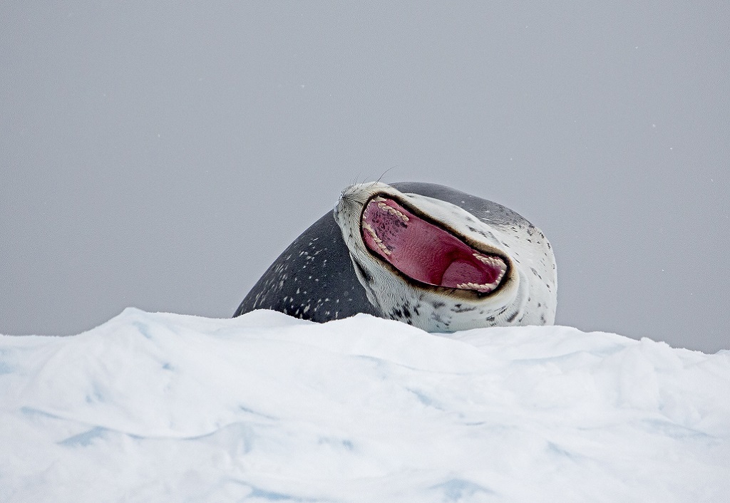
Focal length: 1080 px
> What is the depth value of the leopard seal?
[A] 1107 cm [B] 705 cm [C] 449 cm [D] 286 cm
D
